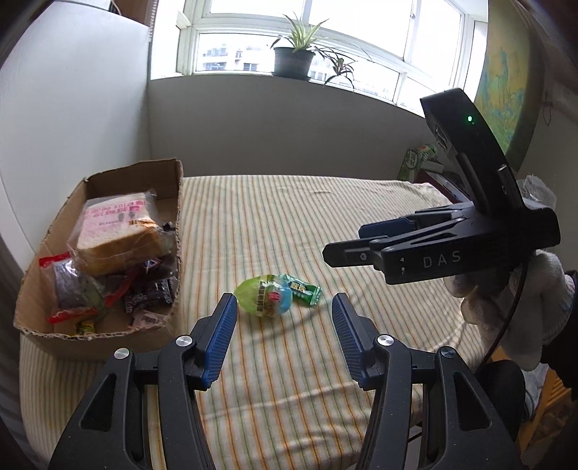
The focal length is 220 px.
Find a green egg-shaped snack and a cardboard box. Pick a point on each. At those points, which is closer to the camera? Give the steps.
Green egg-shaped snack: pixel (263, 296), depth ≈ 18.5 cm
Cardboard box: pixel (159, 175), depth ≈ 27.7 cm
Depths: 18.5 < 27.7
Closer: green egg-shaped snack
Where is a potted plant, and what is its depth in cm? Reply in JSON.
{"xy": [292, 61], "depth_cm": 56.7}
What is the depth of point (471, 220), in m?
0.10
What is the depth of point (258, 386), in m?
0.14
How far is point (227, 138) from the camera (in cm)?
69.7
